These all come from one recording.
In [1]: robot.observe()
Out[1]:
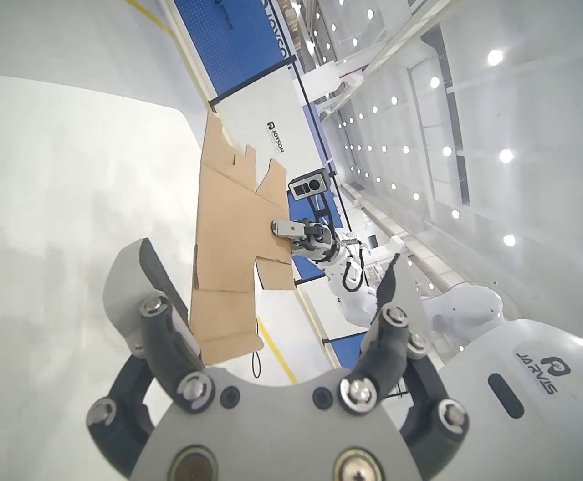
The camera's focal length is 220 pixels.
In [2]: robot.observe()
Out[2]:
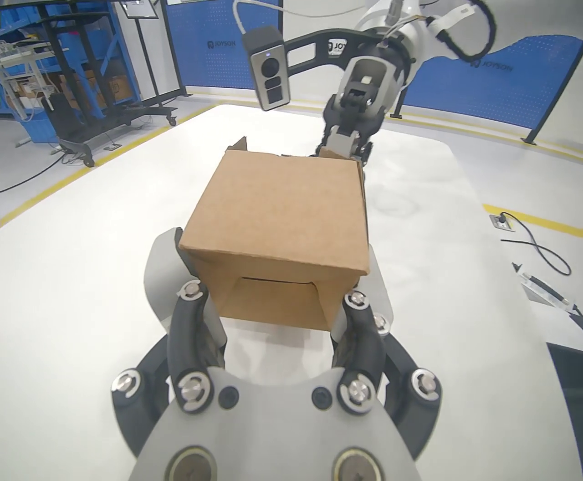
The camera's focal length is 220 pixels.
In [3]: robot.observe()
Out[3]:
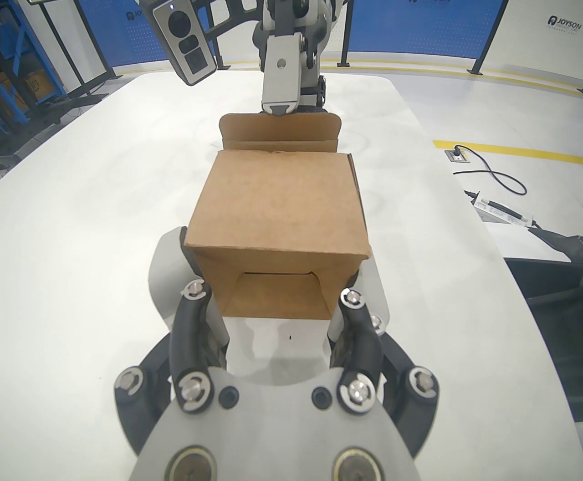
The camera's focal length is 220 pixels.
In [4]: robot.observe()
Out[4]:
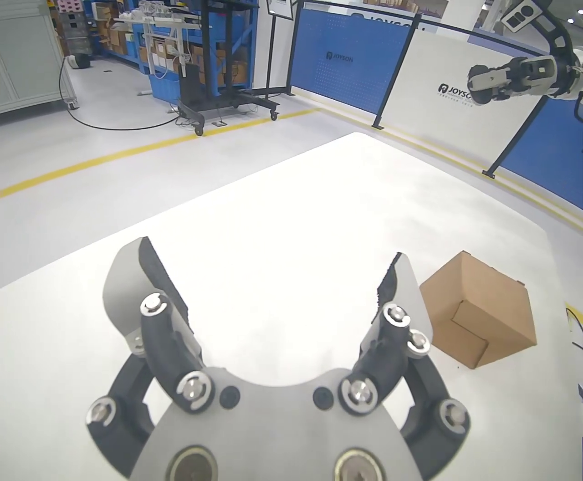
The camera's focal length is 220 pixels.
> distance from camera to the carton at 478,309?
approx. 0.20m
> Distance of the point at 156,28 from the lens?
approx. 2.10m
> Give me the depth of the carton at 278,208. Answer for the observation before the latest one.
approx. 0.10m
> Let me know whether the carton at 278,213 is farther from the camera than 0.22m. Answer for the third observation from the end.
no
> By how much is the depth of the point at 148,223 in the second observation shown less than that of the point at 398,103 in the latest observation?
2.30m
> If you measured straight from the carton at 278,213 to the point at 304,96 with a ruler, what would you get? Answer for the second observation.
approx. 3.20m
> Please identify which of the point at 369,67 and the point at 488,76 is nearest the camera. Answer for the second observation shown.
the point at 369,67
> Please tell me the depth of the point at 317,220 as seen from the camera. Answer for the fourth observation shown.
approx. 0.36m
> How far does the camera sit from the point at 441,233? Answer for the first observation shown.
approx. 5.16m
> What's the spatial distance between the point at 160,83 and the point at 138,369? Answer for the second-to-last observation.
approx. 0.60m
